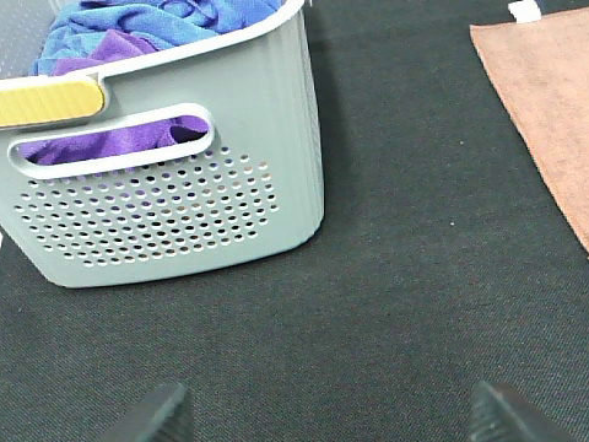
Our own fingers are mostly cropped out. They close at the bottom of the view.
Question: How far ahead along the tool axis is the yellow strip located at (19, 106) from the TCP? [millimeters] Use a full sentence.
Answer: The axial distance from the jaws to the yellow strip located at (19, 106) is 241mm.

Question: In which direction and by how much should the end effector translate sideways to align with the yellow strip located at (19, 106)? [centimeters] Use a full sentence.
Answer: The lateral move that lines the hand up with the yellow strip located at (19, 106) is 16cm left.

